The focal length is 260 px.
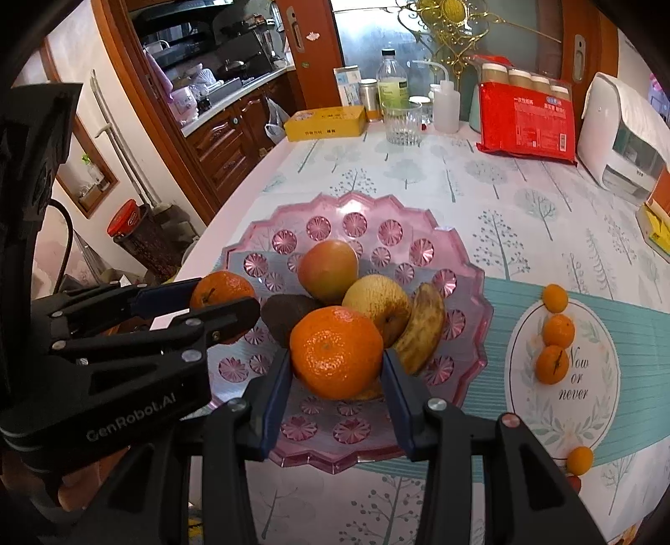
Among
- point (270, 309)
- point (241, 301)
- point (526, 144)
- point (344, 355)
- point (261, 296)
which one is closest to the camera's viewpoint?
point (344, 355)

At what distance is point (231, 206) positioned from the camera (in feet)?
1.434

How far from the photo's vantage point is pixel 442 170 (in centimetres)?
39.4

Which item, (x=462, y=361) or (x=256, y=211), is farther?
(x=256, y=211)

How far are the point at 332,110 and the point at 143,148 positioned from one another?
0.999 m

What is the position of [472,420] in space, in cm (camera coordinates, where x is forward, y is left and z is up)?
(6.8, -4.5, -4.4)

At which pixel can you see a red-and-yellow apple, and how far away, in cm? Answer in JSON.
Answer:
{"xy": [329, 270], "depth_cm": 23.5}

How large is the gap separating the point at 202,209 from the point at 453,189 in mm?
1203

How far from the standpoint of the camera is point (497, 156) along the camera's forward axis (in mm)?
405

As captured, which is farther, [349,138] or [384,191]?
[349,138]

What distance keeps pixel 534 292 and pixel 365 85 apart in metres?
0.561

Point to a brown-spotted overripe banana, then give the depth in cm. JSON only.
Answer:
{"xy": [425, 325], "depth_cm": 19.4}

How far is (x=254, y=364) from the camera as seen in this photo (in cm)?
23.6

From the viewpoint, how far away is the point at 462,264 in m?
0.213

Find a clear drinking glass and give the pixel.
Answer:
(403,122)

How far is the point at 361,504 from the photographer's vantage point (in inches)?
6.76

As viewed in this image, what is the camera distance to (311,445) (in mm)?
163

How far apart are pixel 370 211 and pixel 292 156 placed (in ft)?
1.077

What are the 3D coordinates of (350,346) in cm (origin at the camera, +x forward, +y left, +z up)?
(10.5, -0.6, -2.4)

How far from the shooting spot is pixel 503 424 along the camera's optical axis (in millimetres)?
59

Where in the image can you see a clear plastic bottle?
(392, 86)

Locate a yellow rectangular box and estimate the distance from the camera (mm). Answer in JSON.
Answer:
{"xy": [324, 122], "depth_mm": 491}

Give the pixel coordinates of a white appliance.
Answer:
(624, 136)
